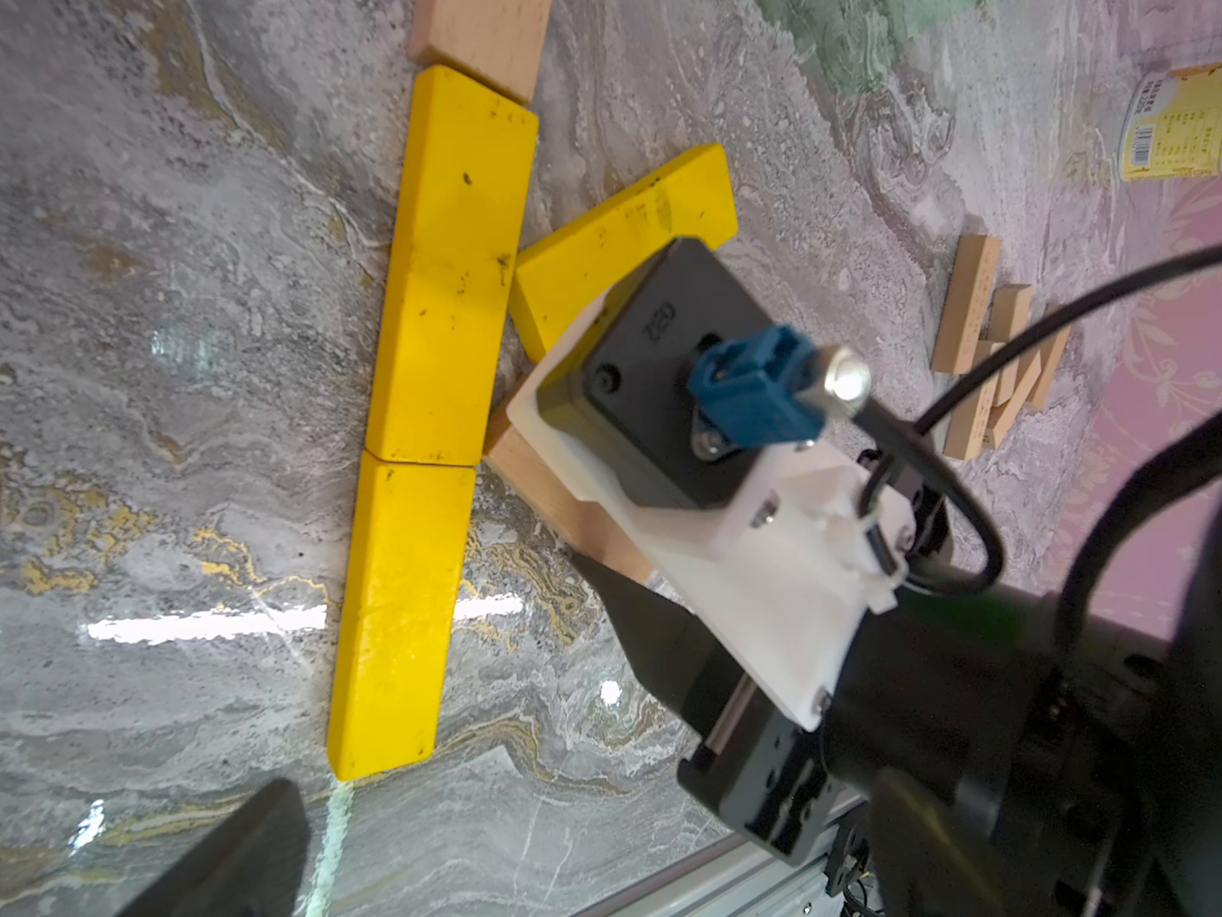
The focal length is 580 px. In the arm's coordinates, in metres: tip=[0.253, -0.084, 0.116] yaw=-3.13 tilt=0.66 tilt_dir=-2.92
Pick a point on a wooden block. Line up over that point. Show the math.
Wooden block: pixel (482, 0)
Where the gripper would land: (394, 576)
Offset right in the picture ≈ 0.037 m
Offset up in the picture ≈ 0.132 m
Picture right, in the arm's axes = (cos(yaw), sin(yaw)) = (cos(-3.13), sin(-3.13)) = (-1.000, -0.012)
Picture up, in the arm's axes = (-sin(yaw), cos(yaw)) = (0.012, -1.000)
Move = offset right × picture right + offset up × picture up = 0.037 × (-1.000, -0.012) + 0.132 × (0.012, -1.000) = (-0.035, -0.132) m
Target = tip + move = (0.253, -0.084) + (-0.035, -0.132) = (0.218, -0.216) m
Distance to move = √((-0.035)² + (-0.132)²) = 0.137 m
Lined up before the move (within 0.02 m)? 0.137 ≥ 0.02, so no
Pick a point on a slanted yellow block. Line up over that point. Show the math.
Slanted yellow block: pixel (413, 499)
Where the gripper would land: (394, 576)
Offset right in the picture ≈ 0.007 m
Offset up in the picture ≈ 0.019 m
Picture right, in the arm's axes = (cos(yaw), sin(yaw)) = (cos(-3.13), sin(-3.13)) = (-1.000, -0.012)
Picture up, in the arm's axes = (-sin(yaw), cos(yaw)) = (0.012, -1.000)
Move = offset right × picture right + offset up × picture up = 0.007 × (-1.000, -0.012) + 0.019 × (0.012, -1.000) = (-0.007, -0.019) m
Target = tip + move = (0.253, -0.084) + (-0.007, -0.019) = (0.246, -0.103) m
Distance to move = √((-0.007)² + (-0.019)²) = 0.02025 m
Lined up before the move (within 0.02 m)? 0.02025 ≥ 0.02, so no
